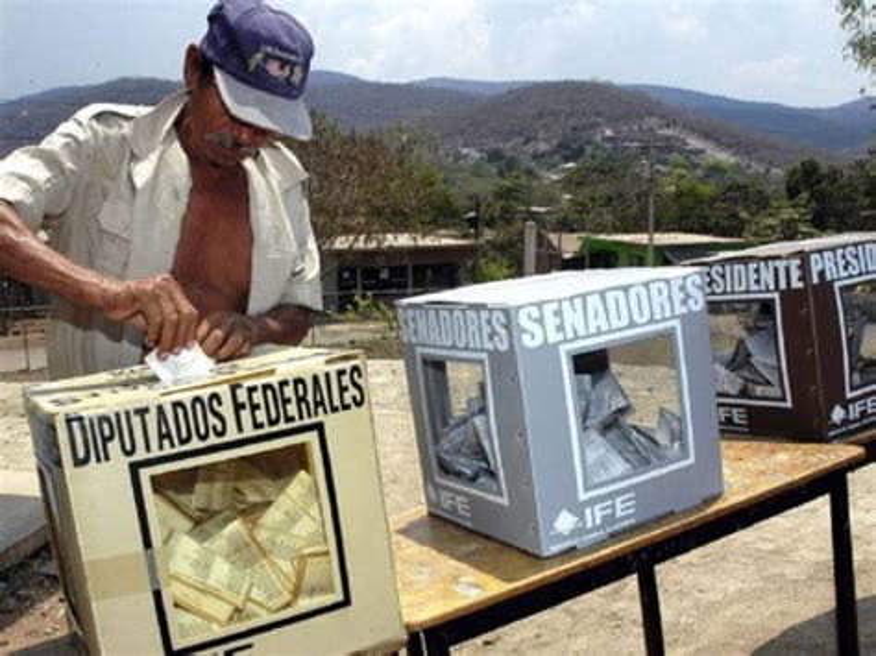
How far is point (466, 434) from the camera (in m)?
1.85
